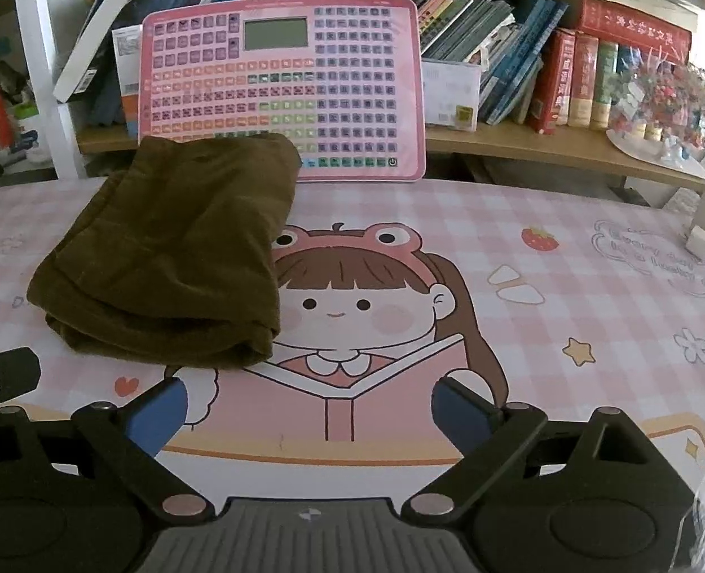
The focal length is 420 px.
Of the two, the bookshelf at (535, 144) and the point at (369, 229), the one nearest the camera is the point at (369, 229).
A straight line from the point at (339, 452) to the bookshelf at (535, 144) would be 43 cm long.
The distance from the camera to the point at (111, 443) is 7 cm.
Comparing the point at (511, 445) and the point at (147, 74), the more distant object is the point at (147, 74).
